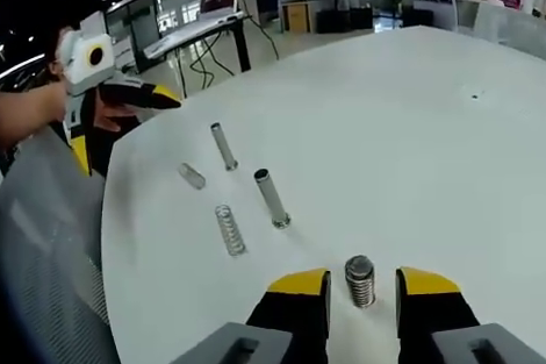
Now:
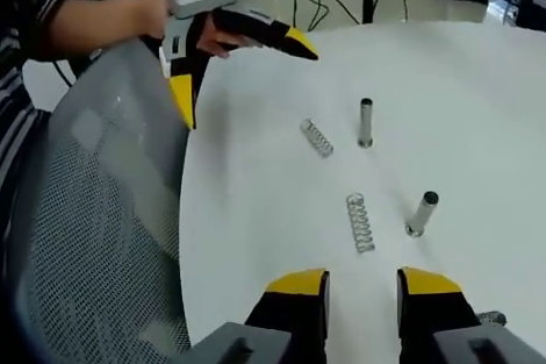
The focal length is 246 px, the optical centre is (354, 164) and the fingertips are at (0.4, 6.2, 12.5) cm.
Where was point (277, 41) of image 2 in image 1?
[148, 100]
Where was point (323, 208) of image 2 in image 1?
[201, 229]
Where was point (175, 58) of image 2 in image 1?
[74, 126]
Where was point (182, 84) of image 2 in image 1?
[79, 144]
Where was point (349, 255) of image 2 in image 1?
[226, 261]
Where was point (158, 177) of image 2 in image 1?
[83, 253]
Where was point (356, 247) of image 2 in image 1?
[229, 252]
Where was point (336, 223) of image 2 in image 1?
[212, 238]
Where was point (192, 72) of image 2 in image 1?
[85, 134]
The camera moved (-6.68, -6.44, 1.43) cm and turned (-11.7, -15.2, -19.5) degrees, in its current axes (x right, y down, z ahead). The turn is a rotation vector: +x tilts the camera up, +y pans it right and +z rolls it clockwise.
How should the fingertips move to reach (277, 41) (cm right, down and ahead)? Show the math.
Match in image 1: (148, 100)
Lens distortion: too large to triangulate
Depth ≈ 23.5 cm
Right of the camera ≈ -8.4 cm
Down from the camera ≈ -13.4 cm
Offset = (right, down, depth) - fingertips = (-8.4, -13.4, 23.5) - (0.4, 6.2, 12.5) = (-8.8, -19.6, 11.0) cm
Between the fingers? no
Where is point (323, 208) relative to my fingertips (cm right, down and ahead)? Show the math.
Match in image 1: (201, 229)
Lens distortion: noticeable, but triangulation still works here
With the camera's turn undone = (201, 229) rotated by (11.7, 15.2, 19.5) degrees = (278, 136)
Parallax in y = 136 - 208 = -72 px
Pixels from centre = 136 - 164 = -28 px
Depth = (focal length * move down - pixels from centre * move ahead) / parallax = (246 * (-6.44) - (-28) * 1.43) / (-72) = (-1584.24 - (-40.04)) / (-72) = -1544.2 / (-72) = 21.4 cm
Right of the camera = (x - centre x) * depth / focal length = (323 - 354) * 21.4 / 246 = -2.7 cm
Down from the camera = (y - centre y) * depth / focal length = (208 - 164) * 21.4 / 246 = 3.8 cm
Offset = (right, down, depth) - fingertips = (-2.7, 3.8, 21.4) - (0.4, 6.2, 12.5) = (-3.1, -2.4, 8.9) cm
Between the fingers? no
